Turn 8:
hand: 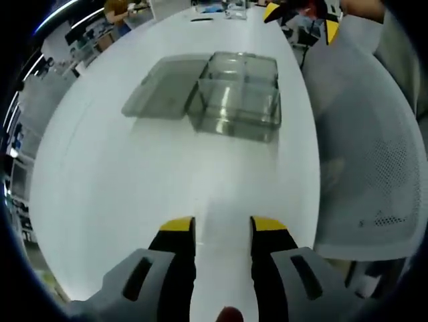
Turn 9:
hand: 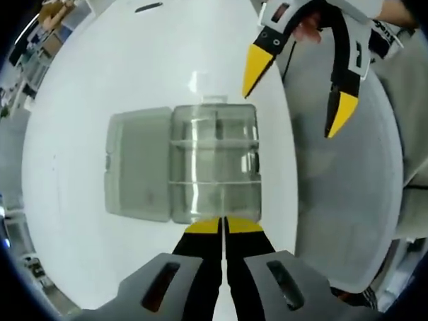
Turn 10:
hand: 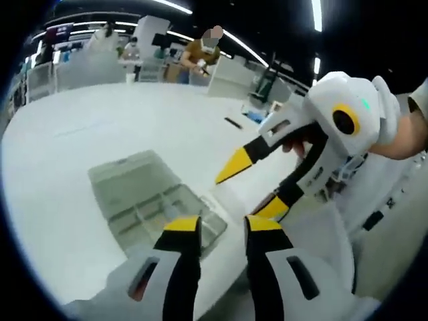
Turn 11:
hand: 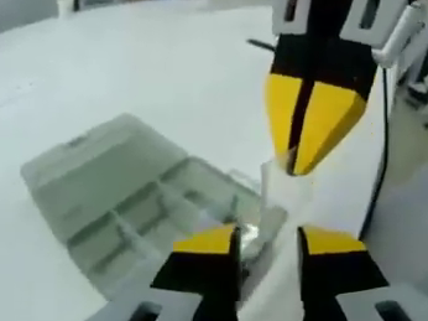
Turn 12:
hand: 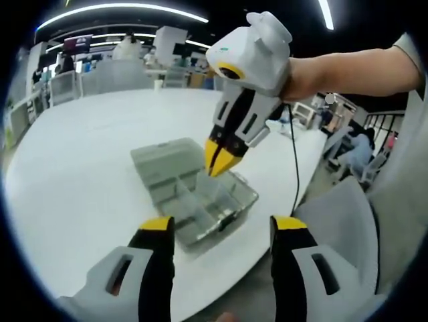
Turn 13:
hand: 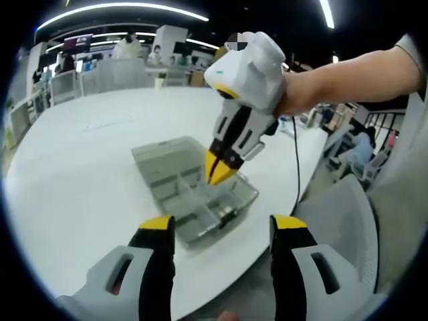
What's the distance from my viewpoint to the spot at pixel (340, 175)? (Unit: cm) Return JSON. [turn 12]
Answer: {"value_cm": 204.1}
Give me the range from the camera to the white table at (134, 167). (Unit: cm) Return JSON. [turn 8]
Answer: {"value_cm": 18.7}
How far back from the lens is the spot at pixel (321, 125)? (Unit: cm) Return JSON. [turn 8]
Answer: {"value_cm": 21.7}
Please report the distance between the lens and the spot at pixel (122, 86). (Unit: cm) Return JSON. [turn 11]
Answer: {"value_cm": 46.0}
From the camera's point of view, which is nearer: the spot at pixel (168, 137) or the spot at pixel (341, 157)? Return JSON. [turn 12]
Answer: {"value": "spot at pixel (168, 137)"}
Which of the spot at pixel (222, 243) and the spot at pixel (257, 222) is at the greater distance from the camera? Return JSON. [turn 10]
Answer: {"value": "spot at pixel (222, 243)"}
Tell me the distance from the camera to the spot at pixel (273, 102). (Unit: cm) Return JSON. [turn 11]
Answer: {"value_cm": 12.8}
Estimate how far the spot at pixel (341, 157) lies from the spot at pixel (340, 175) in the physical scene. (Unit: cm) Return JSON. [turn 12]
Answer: {"value_cm": 38.6}
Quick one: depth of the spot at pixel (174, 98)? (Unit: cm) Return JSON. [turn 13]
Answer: {"value_cm": 78.8}
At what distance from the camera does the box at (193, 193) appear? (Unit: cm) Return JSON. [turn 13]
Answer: {"value_cm": 21.5}
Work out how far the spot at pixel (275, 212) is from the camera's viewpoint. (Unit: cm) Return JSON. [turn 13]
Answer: {"value_cm": 28.3}
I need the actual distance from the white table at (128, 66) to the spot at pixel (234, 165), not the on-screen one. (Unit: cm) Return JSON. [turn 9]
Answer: {"value_cm": 33.5}
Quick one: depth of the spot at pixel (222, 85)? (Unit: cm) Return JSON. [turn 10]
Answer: {"value_cm": 117.6}
